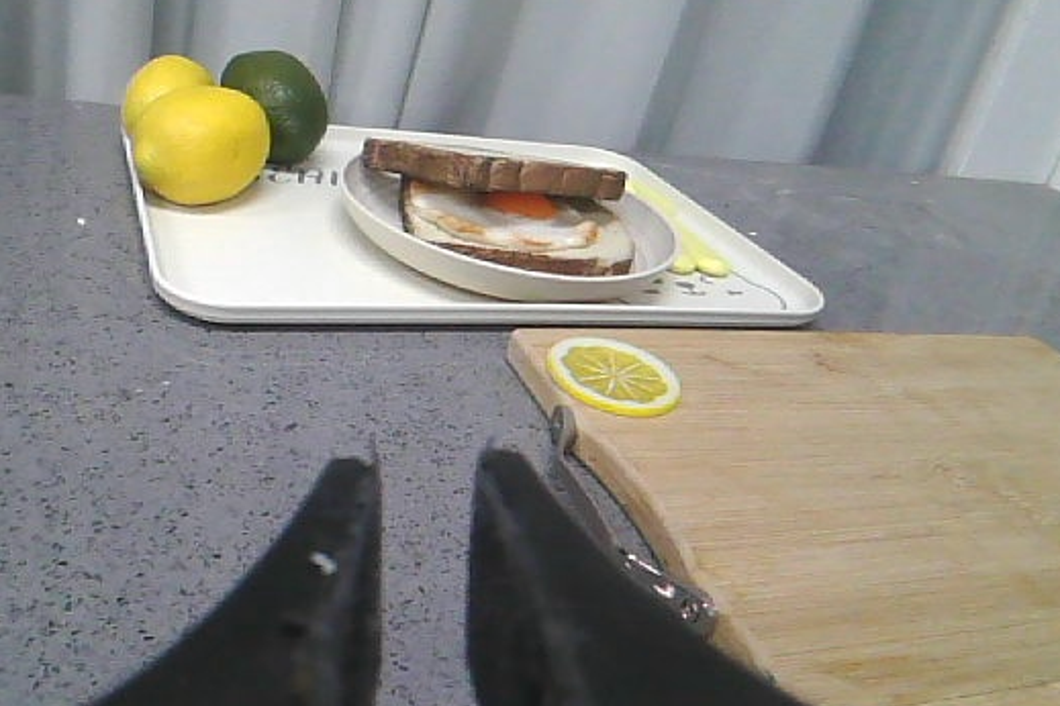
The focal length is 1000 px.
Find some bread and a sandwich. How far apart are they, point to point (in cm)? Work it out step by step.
Bread: at (442, 166), depth ≈ 53.5 cm
Sandwich: at (523, 213), depth ≈ 56.5 cm
Difference across the image ≈ 5.2 cm
Depth difference = 56.5 - 53.5 = 3.0 cm
Total distance = sqrt(difference across the image^2 + depth difference^2) = sqrt(5.2^2 + 3.0^2) = 6.0 cm
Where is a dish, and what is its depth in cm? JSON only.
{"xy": [395, 237], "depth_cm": 51.4}
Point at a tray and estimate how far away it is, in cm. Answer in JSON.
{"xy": [278, 254], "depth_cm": 52.3}
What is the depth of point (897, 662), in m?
0.311
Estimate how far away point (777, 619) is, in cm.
31.8
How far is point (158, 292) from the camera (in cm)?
44.8
